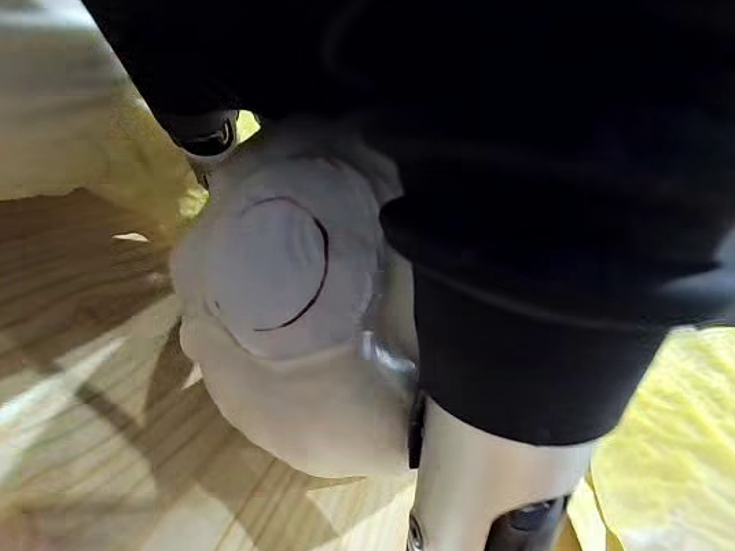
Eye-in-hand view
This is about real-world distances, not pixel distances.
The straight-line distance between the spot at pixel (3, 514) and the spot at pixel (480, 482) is 12 centimetres.
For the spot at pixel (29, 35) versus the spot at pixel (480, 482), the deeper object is the spot at pixel (29, 35).
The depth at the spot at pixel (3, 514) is 10 centimetres.
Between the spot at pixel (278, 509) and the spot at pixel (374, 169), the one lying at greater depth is the spot at pixel (278, 509).
